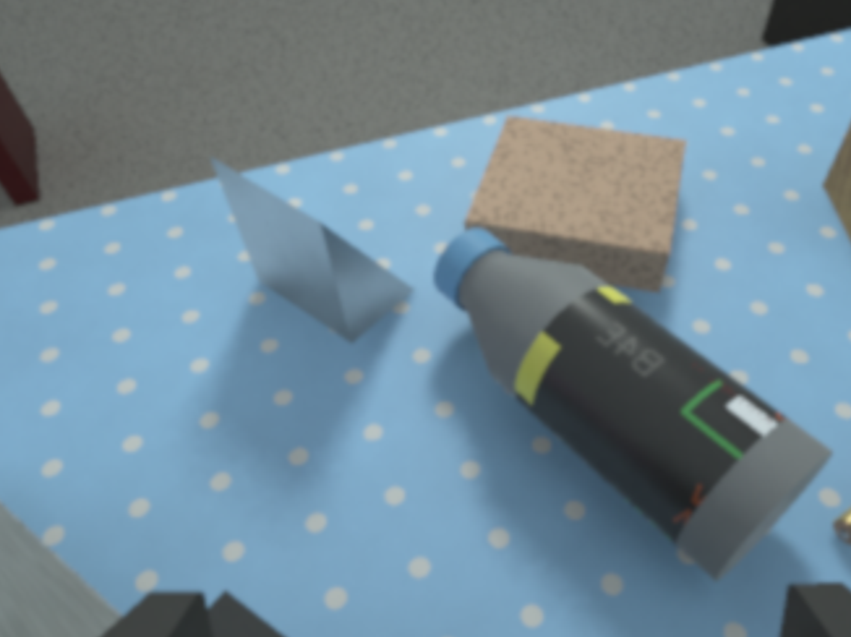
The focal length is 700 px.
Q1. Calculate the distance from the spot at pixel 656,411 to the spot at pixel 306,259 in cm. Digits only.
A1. 14.0

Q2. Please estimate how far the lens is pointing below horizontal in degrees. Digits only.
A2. 48

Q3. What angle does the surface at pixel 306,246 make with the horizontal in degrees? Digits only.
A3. 90

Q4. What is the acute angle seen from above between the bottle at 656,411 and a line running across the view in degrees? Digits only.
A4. 52

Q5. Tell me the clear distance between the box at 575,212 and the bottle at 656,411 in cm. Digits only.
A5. 1.5

